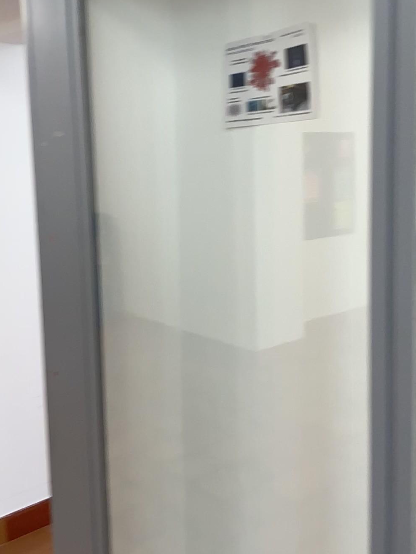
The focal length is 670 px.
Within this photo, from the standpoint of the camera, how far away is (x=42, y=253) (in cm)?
168

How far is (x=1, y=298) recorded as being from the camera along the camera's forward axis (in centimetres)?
288

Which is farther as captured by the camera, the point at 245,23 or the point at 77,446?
the point at 77,446

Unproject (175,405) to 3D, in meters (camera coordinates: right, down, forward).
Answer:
(-0.09, 0.37, 1.97)

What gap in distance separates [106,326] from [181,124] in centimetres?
58

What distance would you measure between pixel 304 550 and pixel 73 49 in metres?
1.34

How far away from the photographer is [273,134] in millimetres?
1600

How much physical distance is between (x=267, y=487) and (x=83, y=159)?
38.1 inches

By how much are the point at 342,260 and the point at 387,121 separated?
0.63 meters

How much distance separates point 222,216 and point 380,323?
906 millimetres

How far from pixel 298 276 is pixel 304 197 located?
192mm

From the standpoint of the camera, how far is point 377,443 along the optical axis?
0.99m

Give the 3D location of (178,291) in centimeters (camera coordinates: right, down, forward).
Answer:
(-8, 4, 192)

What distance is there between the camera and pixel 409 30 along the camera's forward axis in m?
0.85

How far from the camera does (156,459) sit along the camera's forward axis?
1.95 metres

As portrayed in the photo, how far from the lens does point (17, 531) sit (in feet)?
9.99

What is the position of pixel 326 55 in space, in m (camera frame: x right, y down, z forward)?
(0.26, -0.49, 1.43)

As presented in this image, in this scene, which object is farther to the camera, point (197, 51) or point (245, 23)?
point (197, 51)

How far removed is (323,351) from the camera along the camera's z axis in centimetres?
158

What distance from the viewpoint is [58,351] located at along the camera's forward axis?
5.70 feet
